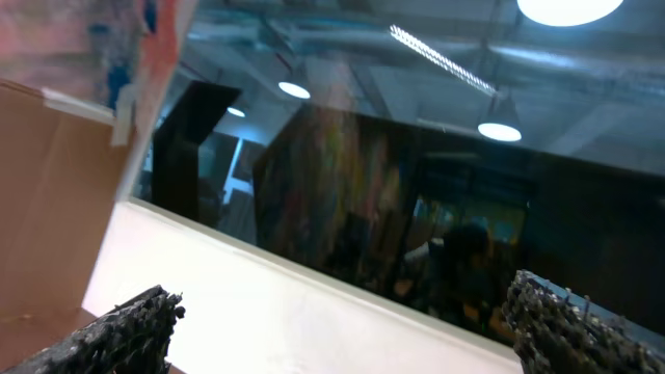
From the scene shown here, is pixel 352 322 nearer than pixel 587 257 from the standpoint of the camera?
Yes

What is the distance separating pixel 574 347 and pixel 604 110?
51.64 inches

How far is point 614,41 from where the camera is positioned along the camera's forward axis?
1.114m

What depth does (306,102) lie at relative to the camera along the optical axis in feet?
3.840

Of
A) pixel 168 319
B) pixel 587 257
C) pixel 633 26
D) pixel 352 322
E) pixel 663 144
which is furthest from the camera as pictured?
pixel 633 26

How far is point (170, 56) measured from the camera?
3.700 ft

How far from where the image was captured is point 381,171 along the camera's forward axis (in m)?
1.078

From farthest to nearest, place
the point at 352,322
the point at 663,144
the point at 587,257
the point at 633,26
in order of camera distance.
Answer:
the point at 633,26
the point at 663,144
the point at 587,257
the point at 352,322

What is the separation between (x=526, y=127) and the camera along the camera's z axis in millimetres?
1102

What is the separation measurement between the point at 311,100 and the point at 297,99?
0.055 metres

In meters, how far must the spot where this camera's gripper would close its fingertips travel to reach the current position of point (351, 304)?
0.749

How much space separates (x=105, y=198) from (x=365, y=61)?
98.2cm

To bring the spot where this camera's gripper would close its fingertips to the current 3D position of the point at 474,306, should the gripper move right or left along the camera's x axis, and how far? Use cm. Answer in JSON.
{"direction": "right", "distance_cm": 36.1}

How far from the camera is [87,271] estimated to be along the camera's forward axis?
1.054 metres

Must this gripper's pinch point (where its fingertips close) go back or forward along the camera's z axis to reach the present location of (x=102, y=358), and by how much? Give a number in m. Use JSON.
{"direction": "back", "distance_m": 0.028}

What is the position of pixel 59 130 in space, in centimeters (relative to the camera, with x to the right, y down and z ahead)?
(-71.3, -14.6, 88.3)

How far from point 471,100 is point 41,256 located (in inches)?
53.98

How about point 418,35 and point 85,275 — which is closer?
point 85,275

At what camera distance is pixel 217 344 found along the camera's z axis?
0.885 meters

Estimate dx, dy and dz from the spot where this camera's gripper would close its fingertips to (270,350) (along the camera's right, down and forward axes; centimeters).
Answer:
(-14.6, 37.7, 74.1)

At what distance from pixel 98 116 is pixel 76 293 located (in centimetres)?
55.5

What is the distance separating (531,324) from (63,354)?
0.328 feet

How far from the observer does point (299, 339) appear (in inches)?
32.26

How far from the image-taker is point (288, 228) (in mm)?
1021

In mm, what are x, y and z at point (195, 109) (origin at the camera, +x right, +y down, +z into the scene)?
(-464, -264, 1169)

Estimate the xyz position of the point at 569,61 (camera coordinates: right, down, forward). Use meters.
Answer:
(0.817, -0.419, 1.131)

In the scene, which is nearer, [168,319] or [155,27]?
[168,319]
